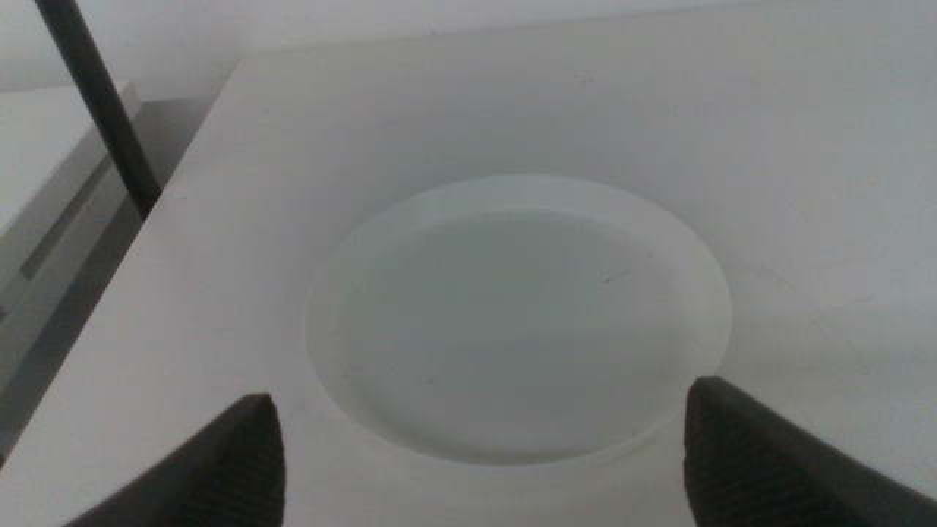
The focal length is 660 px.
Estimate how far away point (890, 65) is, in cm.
47.1
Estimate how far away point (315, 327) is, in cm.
29.8
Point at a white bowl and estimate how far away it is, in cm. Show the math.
Position in the image: (521, 315)
Endpoints: (308, 320), (729, 320)
Span in pixels = 729 - 308 = 421 px
Actual span ≈ 18.4 cm
Distance from the camera = focal length × actual span / span in pixels = 660 × 18.4 / 421 = 28.8 cm
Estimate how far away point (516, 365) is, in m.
0.282
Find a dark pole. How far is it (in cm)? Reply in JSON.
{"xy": [95, 103], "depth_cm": 38.7}
